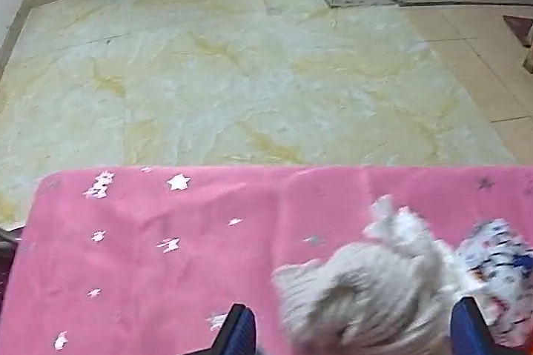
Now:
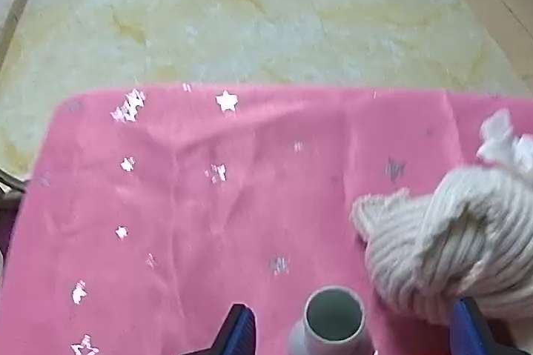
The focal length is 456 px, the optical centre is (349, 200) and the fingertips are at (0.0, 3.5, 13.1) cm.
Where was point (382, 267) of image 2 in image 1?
[286, 324]
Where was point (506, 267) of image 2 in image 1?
[378, 324]
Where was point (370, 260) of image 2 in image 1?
[280, 317]
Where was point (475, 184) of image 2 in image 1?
[351, 260]
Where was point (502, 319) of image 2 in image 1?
out of view
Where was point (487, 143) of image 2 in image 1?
[374, 222]
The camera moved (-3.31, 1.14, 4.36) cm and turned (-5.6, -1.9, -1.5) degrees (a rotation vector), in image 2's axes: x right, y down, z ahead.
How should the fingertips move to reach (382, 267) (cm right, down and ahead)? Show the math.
In image 1: (286, 324)
Lens distortion: small
Without the rotation = (286, 324) rotated by (5.6, 1.9, 1.5) degrees = (300, 275)
Disparity in x = 300 - 382 = -82 px
Pixels from centre = 300 - 349 = -49 px
Depth = (focal length × move right - pixels from centre × move ahead) / disparity = (456 × (-3.31) - (-49) × 4.36) / (-82) = (-1509.36 - (-213.64)) / (-82) = -1295.72 / (-82) = 15.8 cm
Right of the camera = (x - centre x) × depth / focal length = (382 - 349) × 15.8 / 456 = 1.1 cm
Down from the camera = (y - centre y) × depth / focal length = (267 - 200) × 15.8 / 456 = 2.3 cm
Offset = (right, down, depth) - fingertips = (1.1, 2.3, 15.8) - (0.0, 3.5, 13.1) = (1.1, -1.2, 2.7) cm
Would closing now pinch that exact spot? no
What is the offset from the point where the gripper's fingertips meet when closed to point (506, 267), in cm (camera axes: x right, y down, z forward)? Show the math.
In image 1: (378, 324)
Lens distortion: small
Without the rotation = (378, 324) rotated by (5.6, 1.9, 1.5) degrees = (390, 278)
Disparity in x = 390 - 506 = -116 px
Pixels from centre = 390 - 349 = 41 px
Depth = (focal length × move right - pixels from centre × move ahead) / disparity = (456 × (-3.31) - 41 × 4.36) / (-116) = (-1509.36 - 178.76) / (-116) = -1688.12 / (-116) = 14.6 cm
Right of the camera ≈ 5.3 cm
Down from the camera ≈ 2.2 cm
Offset = (right, down, depth) - fingertips = (5.3, 2.2, 14.6) - (0.0, 3.5, 13.1) = (5.3, -1.3, 1.5) cm
Would closing now pinch that exact spot? no
